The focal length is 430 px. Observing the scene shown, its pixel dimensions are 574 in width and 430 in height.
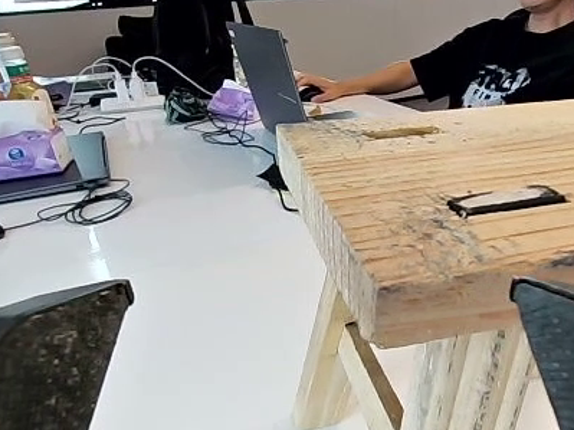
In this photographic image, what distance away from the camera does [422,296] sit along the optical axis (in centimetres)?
12.0

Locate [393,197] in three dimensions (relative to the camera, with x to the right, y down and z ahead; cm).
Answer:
(4.2, -0.7, 17.1)

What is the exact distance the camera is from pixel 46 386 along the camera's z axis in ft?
0.228

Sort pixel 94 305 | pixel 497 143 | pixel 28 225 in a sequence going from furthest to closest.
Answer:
1. pixel 28 225
2. pixel 497 143
3. pixel 94 305

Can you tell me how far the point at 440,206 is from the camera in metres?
0.161

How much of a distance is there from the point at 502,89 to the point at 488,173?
113.1 cm

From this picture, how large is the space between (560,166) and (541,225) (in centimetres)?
6.6

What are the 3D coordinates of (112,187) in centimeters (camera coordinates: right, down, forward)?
(-31.6, -4.7, 82.0)

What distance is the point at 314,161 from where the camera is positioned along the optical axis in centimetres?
21.4

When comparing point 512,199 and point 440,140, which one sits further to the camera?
point 440,140

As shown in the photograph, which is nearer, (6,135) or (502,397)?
(502,397)

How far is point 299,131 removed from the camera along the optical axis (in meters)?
0.261

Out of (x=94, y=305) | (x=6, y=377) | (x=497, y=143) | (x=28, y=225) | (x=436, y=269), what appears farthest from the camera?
(x=28, y=225)

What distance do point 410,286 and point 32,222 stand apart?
2.387 ft

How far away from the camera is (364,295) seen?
127 mm

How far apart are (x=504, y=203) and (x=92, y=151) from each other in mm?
932

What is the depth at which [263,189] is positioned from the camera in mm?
795

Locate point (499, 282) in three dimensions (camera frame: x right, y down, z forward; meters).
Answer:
(0.063, 0.020, 0.124)

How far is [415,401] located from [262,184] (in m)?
0.660

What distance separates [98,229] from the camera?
679 mm

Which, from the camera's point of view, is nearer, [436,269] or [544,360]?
[544,360]

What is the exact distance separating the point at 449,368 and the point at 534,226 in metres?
0.058

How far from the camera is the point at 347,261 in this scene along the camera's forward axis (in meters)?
0.142
